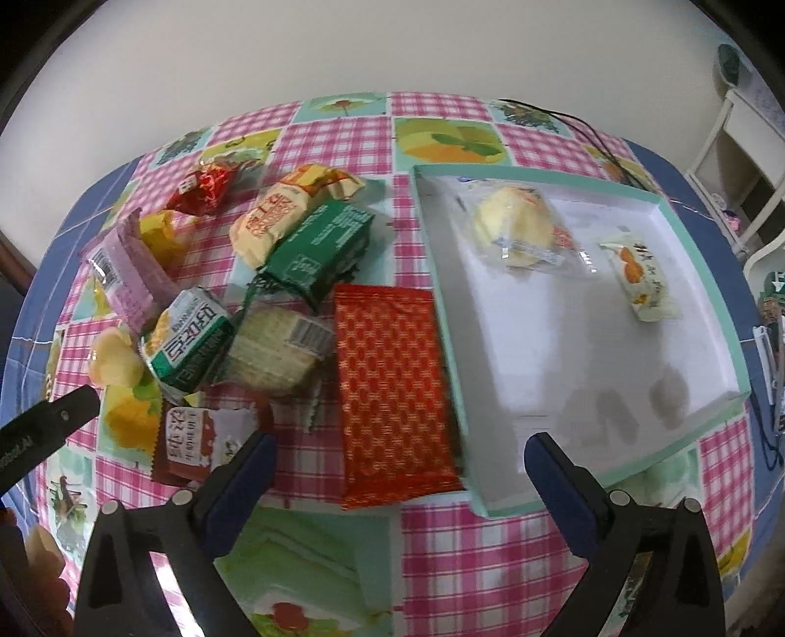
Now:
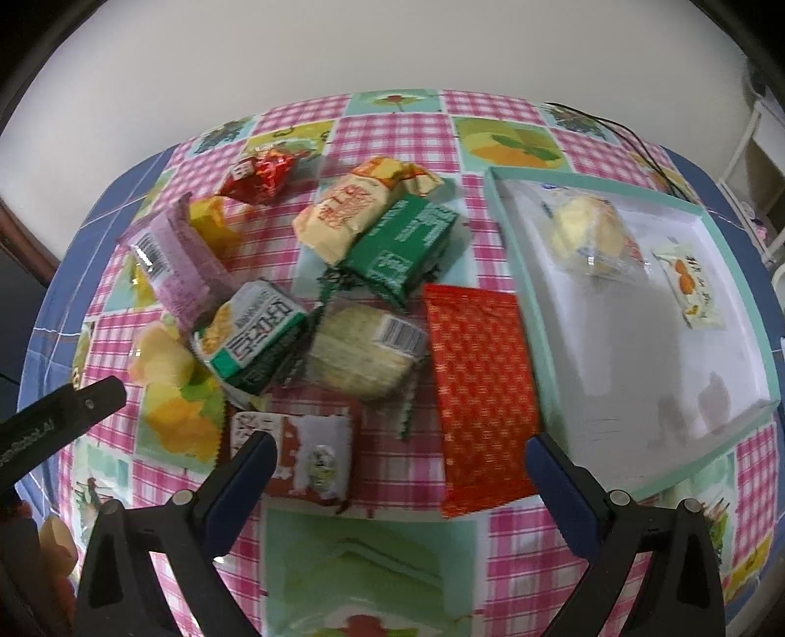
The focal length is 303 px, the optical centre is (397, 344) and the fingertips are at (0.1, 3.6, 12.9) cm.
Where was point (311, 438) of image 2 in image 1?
[223, 430]
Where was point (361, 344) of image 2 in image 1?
[272, 343]
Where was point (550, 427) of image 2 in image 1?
[461, 423]
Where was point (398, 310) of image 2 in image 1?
[309, 311]
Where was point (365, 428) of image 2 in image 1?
[277, 422]
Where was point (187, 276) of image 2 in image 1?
[134, 286]
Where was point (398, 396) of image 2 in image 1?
[305, 392]
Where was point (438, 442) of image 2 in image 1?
[341, 436]
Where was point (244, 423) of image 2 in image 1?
[175, 417]
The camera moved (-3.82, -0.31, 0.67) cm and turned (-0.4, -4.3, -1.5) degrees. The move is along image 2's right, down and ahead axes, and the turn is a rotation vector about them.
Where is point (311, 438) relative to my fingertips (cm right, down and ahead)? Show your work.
In image 1: (223, 430)
Lens distortion: too large to triangulate
Estimated depth ≈ 12.5 cm
Right of the camera ≈ -3.8 cm
Down from the camera ≈ 4.2 cm
From the fingertips = (right, down, depth) − fingertips = (-3.8, 4.2, 12.5) − (0.1, 3.6, 12.9) = (-3.9, 0.6, -0.4) cm
Between the fingers? maybe
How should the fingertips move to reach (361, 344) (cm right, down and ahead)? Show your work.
In image 1: (272, 343)
Lens distortion: too large to triangulate
Estimated depth ≈ 15.4 cm
Right of the camera = (x − centre x) × depth ÷ focal length = (361 − 397) × 15.4 ÷ 303 = -1.8 cm
Down from the camera = (y − centre y) × depth ÷ focal length = (344 − 344) × 15.4 ÷ 303 = 0.0 cm
From the fingertips = (right, down, depth) − fingertips = (-1.8, 0.0, 15.4) − (0.1, 3.6, 12.9) = (-1.9, -3.6, 2.5) cm
Between the fingers? no
